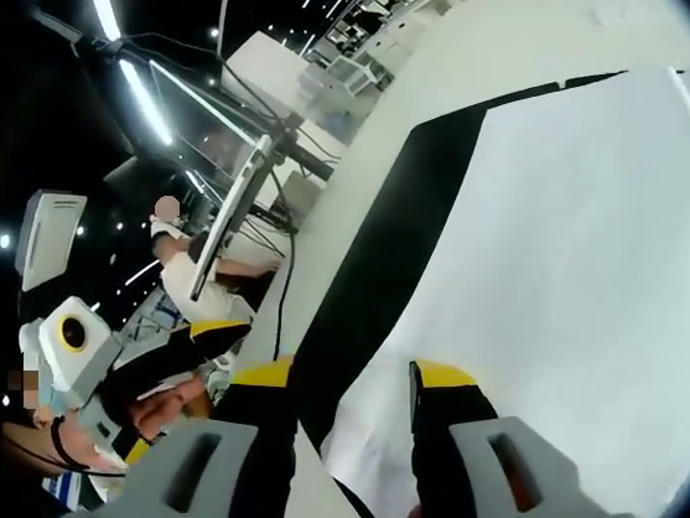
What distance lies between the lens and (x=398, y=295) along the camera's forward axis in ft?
0.533

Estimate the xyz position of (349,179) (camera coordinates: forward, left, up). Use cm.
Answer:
(35.1, -0.7, 11.0)

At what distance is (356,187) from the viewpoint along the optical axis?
1.027ft

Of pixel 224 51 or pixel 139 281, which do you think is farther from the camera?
pixel 139 281

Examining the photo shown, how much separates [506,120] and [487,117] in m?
0.024

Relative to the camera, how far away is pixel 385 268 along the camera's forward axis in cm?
18.8

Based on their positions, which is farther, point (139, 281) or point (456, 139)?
point (139, 281)

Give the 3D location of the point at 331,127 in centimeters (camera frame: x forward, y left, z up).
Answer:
(350.3, 20.4, 193.7)

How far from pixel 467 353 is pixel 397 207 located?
0.141 m

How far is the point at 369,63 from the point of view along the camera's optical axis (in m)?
2.201

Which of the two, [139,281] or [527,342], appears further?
[139,281]

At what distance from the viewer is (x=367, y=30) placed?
317.6 cm

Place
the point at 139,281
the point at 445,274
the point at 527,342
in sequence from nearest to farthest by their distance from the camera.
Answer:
the point at 527,342, the point at 445,274, the point at 139,281

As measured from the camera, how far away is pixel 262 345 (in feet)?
1.034

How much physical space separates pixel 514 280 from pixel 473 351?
0.037m

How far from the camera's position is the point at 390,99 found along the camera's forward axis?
397 mm

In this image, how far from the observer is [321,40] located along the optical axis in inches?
136.30

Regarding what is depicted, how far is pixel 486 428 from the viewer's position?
0.057 metres

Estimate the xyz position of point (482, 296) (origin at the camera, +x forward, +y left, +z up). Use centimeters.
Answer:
(11.1, -6.5, -1.8)

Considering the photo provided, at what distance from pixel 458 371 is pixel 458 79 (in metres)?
0.304

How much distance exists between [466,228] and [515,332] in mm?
71

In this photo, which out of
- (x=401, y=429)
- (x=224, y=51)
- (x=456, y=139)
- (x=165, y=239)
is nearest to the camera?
(x=401, y=429)

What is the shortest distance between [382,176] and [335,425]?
0.776 ft
